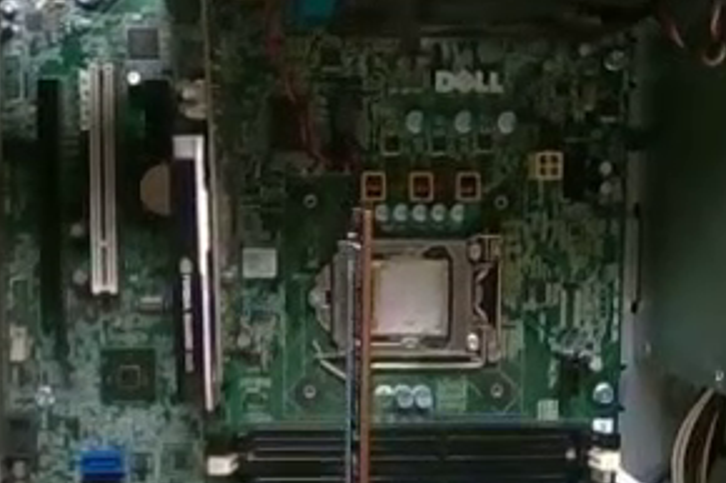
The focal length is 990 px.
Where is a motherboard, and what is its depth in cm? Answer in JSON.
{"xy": [184, 226], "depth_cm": 31.9}
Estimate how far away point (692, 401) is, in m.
0.408
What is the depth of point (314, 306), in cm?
39.0
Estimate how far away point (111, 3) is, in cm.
37.8
